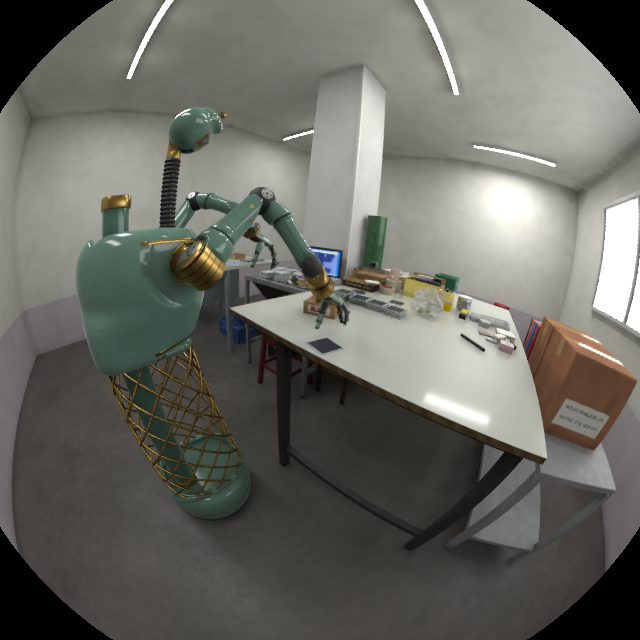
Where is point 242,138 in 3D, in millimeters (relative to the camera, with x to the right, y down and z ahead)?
(-1156, -2706, 2539)

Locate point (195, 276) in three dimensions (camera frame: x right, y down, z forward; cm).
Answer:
(-22.6, -7.9, 37.0)

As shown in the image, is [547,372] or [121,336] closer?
[121,336]

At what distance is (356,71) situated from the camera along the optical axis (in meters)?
1.080

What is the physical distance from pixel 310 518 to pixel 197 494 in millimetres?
490

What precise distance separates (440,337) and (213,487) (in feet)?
3.390

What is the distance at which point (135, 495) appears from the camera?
0.607m

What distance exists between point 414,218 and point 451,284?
4.912ft

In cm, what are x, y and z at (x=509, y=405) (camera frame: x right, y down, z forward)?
(46.4, 20.9, 40.0)

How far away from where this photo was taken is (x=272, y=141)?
9.662 feet

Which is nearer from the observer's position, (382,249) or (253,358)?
(382,249)

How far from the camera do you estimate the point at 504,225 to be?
2445mm

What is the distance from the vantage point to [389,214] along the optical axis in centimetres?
356.3

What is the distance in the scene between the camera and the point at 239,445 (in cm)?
108.6

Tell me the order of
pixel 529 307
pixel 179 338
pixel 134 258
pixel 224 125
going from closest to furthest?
pixel 134 258, pixel 179 338, pixel 224 125, pixel 529 307

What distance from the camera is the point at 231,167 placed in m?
2.634

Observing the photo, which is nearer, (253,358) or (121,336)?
(121,336)

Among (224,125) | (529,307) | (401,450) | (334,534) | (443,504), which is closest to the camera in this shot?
(334,534)

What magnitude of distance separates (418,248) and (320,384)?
2936 mm

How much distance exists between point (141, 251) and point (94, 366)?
6.882 ft

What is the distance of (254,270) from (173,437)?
334.8 centimetres

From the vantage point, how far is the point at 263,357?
1.552 metres

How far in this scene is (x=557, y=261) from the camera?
6.583ft
